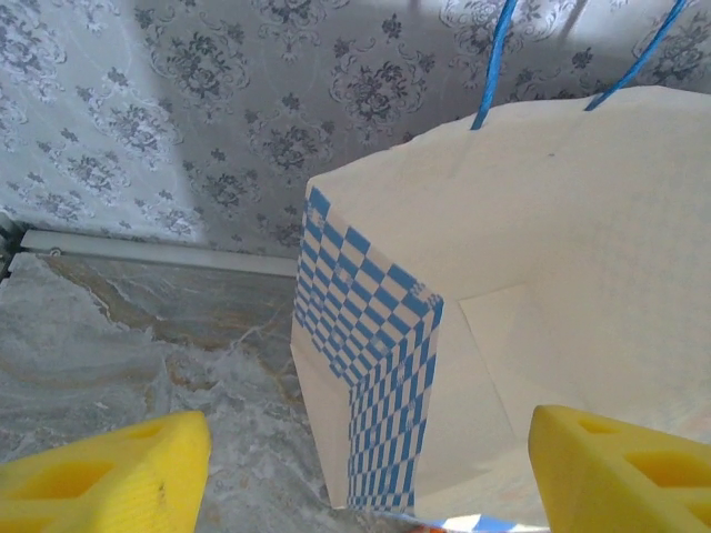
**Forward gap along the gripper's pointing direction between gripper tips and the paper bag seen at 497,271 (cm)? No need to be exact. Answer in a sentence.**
The approach-axis offset between the TCP and the paper bag seen at 497,271 is 34 cm.

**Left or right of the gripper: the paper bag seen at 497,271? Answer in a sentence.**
Measured against the claw, the paper bag seen at 497,271 lies right.

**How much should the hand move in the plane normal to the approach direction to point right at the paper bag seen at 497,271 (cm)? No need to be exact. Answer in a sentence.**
To line the gripper up with the paper bag seen at 497,271 in its own frame, it should move 14 cm right and 13 cm down.

